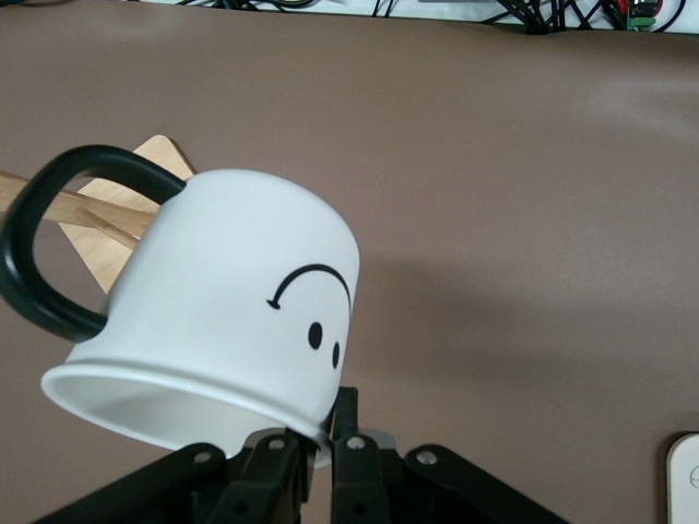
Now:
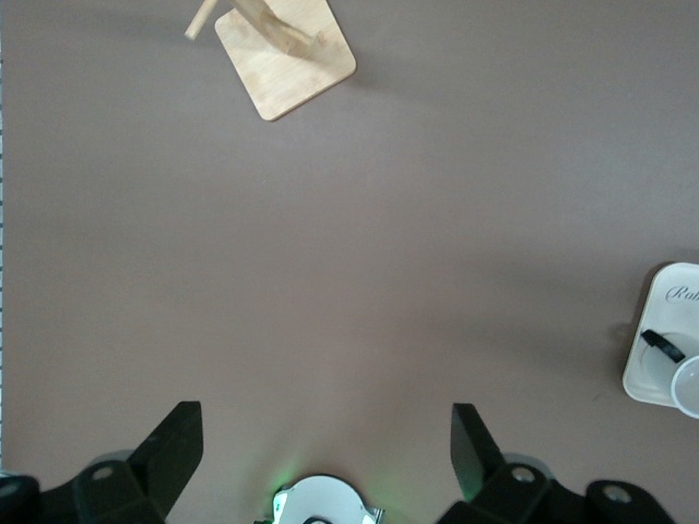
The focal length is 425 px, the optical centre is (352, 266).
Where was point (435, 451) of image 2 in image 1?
out of view
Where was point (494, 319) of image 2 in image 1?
out of view
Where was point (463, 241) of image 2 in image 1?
[411, 444]
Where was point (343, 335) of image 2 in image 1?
out of view
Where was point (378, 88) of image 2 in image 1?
hidden
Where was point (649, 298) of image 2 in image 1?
[670, 487]
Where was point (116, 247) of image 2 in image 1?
out of view
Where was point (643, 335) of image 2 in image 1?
out of view
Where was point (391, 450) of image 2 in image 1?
out of view
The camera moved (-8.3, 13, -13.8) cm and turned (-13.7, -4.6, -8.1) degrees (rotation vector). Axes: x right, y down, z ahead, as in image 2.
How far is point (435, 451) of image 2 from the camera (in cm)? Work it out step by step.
In image 1: out of view, so can't triangulate
Depth by eye ≈ 71.9 cm
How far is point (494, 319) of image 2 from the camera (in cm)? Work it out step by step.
In image 1: out of view, so can't triangulate
Depth by eye ≈ 66.1 cm
